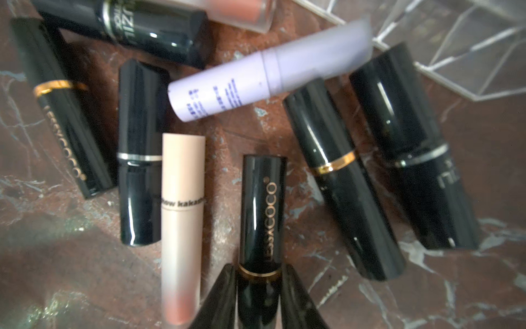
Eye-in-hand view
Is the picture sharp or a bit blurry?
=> The picture is a bit blurry, especially toward the edges.
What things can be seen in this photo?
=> There are several shiny black cosmetic tubes, a lilac tube, pale pink tubes, part of a clear faceted plastic item, and dark gripper tips at the bottom edge.
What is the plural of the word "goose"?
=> Geese
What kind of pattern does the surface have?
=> The surface has a marble-like pattern with pale veins on reddish brown.
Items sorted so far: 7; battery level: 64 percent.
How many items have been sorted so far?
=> 7 items have been sorted so far.
